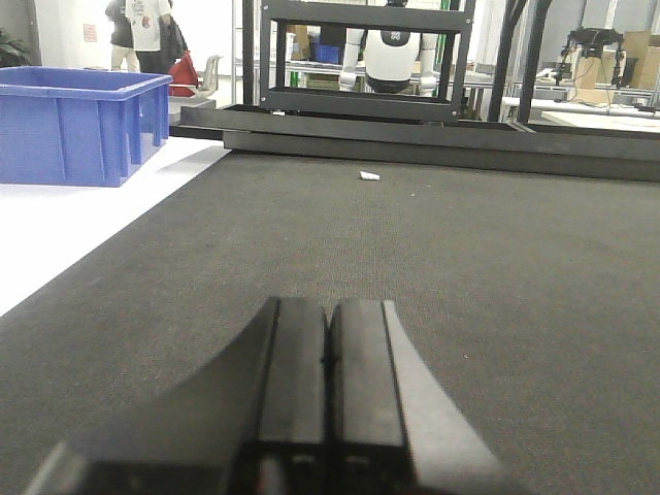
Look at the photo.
Compute the depth of the blue plastic bin seen at x=77, y=124 in camera coordinates. Answer in mm. A rough figure will do.
812 millimetres
what is distance of the spot at x=510, y=229 to the camera
Answer in mm. A rough figure will do.
670 millimetres
For this image, determine the depth of the spot at x=476, y=142. Answer in mm. A rough figure will do.
985 millimetres
